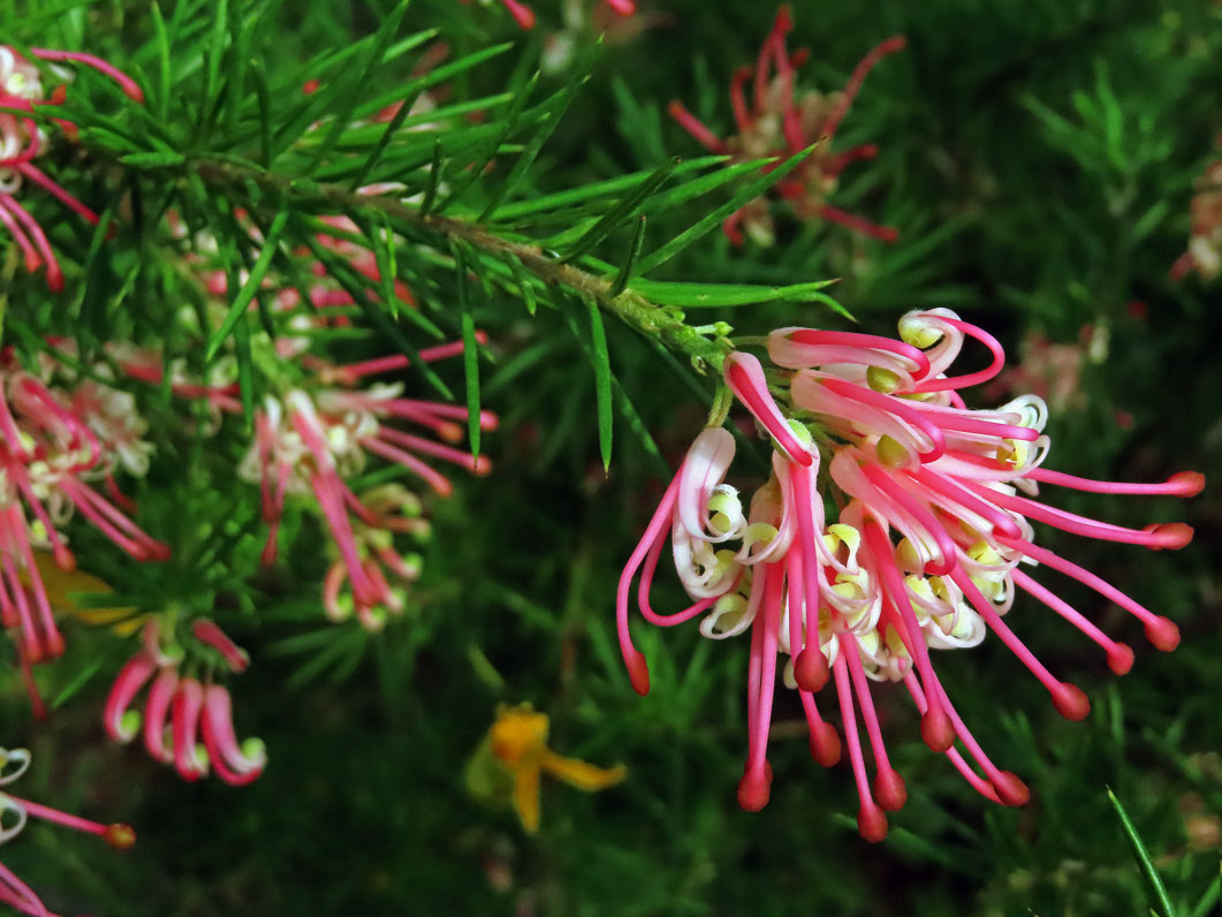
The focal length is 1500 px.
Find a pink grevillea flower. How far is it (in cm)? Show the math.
Location: (878, 545)
Edge pixels: (616, 607), (1197, 475)
Size in pixels = √((1197 − 616)² + (607 − 475)²) = 596 px
Actual size ≈ 5.0 cm
Depth = focal length × actual size ÷ size in pixels = 1500 × 5.0 ÷ 596 = 12.6 cm
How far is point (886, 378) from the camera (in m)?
0.123
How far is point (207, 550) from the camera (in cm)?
16.2
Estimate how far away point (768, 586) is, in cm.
12.8
